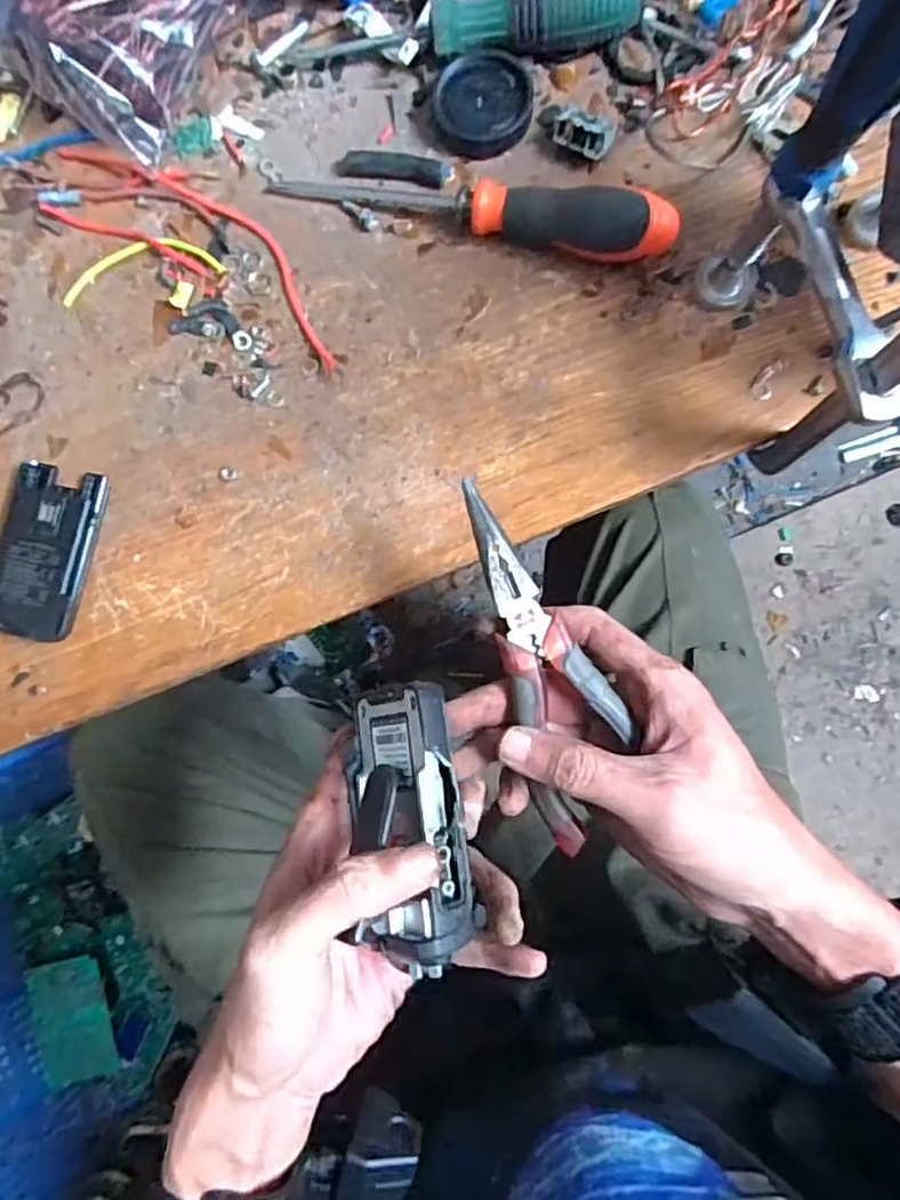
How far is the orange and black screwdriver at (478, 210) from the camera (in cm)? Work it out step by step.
Opposite edges: (270, 194), (680, 213)
Real size across the view ≈ 20.9 cm
Size in pixels = √((680 - 270)² + (213 - 194)²) = 410 px
Focal length ≈ 690 px
Depth = focal length · real size / size in pixels = 690 · 20.9 / 410 = 35.2 cm
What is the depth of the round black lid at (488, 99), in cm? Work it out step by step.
Opposite edges: (481, 50), (481, 160)
Real size across the view ≈ 5.9 cm
Size in pixels = 160 - 50 = 110 px
Depth = focal length · real size / size in pixels = 690 · 5.9 / 110 = 37.0 cm
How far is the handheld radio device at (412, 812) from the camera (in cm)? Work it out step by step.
Opposite edges: (408, 683), (418, 979)
Real size across the view ≈ 11.3 cm
Size in pixels = √((418 - 408)² + (979 - 683)²) = 296 px
Depth = focal length · real size / size in pixels = 690 · 11.3 / 296 = 26.3 cm
